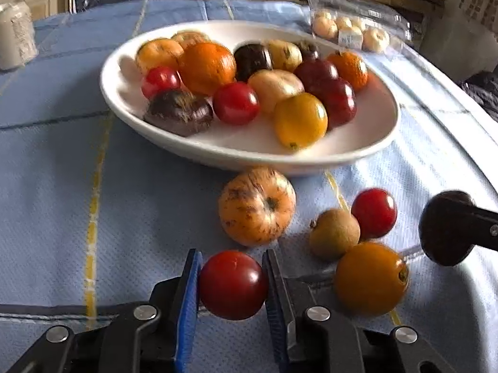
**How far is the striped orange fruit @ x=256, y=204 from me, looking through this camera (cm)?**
13.8 cm.

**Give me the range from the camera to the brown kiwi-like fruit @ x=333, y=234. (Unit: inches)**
5.6 in.

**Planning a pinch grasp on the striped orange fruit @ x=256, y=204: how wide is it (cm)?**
4.0 cm.

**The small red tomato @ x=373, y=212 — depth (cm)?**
15.6 cm.

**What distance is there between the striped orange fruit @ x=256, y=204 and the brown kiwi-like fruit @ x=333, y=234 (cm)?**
4.4 cm.

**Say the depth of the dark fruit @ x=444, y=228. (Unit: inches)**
4.7 in.

